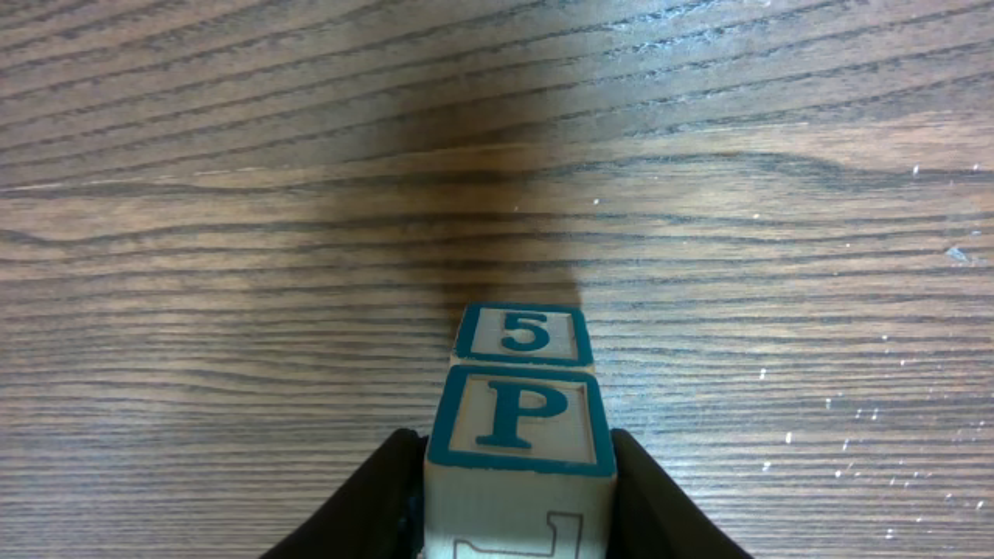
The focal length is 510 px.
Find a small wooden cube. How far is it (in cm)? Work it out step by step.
Pixel: (516, 334)
Edges: (458, 332), (587, 339)
Apparent span = √((587 - 458)² + (339 - 332)²) = 129 px
True span ≈ 2.9 cm
Distance from the camera = focal length · true span / apparent span = 510 · 2.9 / 129 = 11.5 cm
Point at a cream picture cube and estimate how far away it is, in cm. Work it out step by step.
Pixel: (519, 458)
Edges: (426, 461), (614, 461)
Apparent span = 614 - 426 = 188 px
True span ≈ 2.8 cm
Distance from the camera = focal length · true span / apparent span = 510 · 2.8 / 188 = 7.6 cm
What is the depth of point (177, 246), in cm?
13.1
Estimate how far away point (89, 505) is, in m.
0.166
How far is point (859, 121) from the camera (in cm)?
11.0
